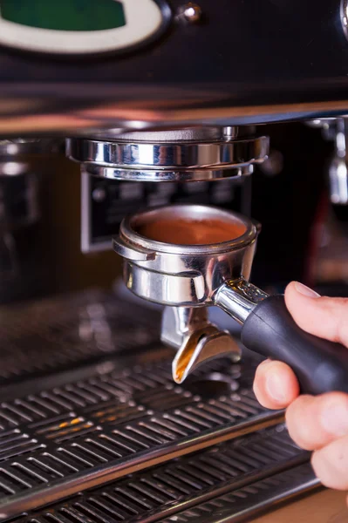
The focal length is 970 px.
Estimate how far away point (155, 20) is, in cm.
46.4
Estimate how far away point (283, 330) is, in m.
0.473
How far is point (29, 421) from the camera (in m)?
0.594
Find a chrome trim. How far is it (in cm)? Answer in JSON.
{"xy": [167, 153], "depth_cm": 50.2}
